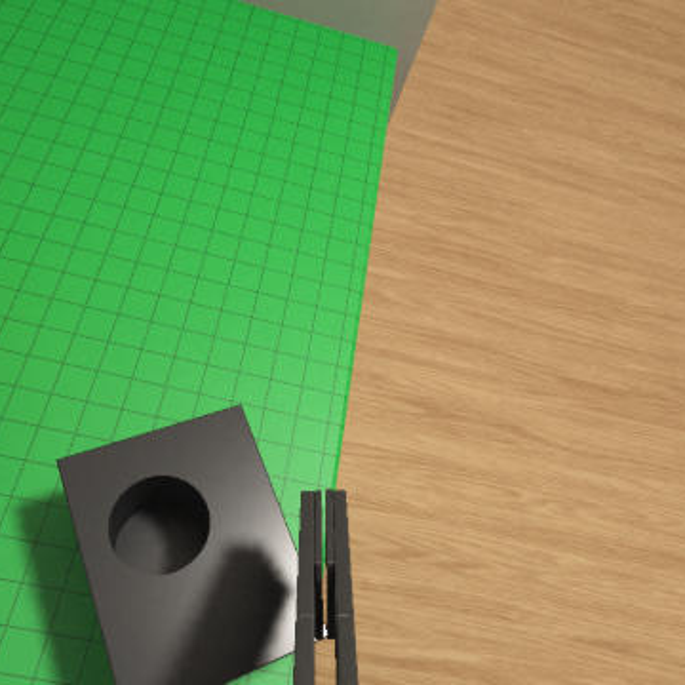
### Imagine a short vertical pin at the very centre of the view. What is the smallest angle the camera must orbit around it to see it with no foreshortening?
approximately 59 degrees

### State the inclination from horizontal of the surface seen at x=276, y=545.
approximately 0 degrees

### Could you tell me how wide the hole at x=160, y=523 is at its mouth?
approximately 1.1 inches

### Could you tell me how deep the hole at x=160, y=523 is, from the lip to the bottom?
approximately 1.3 inches

